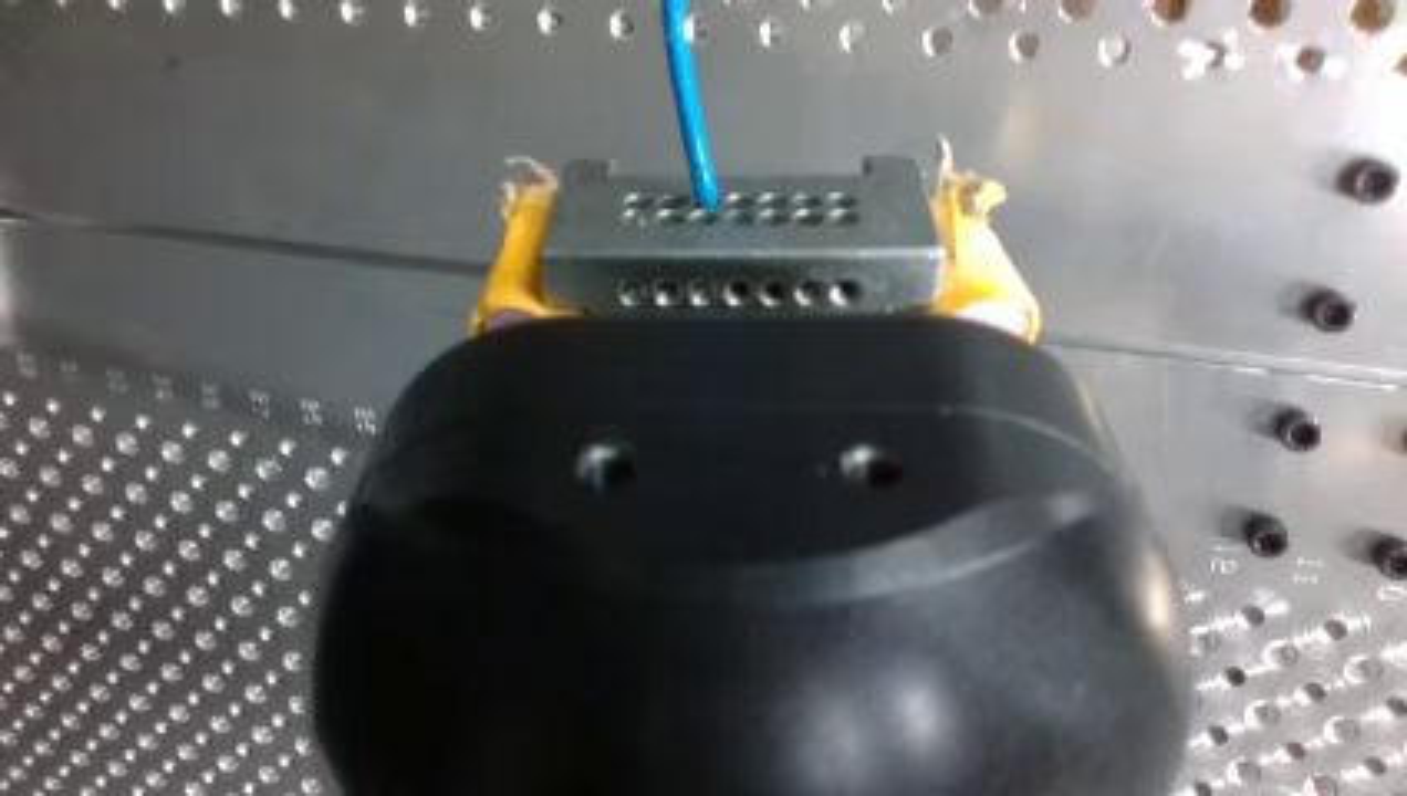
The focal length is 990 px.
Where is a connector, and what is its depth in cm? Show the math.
Position in the image: (741, 273)
Endpoints: (549, 235), (934, 235)
Span in the image = 934 − 549 = 385 px
True span ≈ 4.7 cm
Distance from the camera = focal length × true span ÷ span in the image = 990 × 4.7 ÷ 385 = 12.1 cm
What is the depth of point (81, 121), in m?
0.32
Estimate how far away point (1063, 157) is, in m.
0.24
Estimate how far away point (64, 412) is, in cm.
36.5
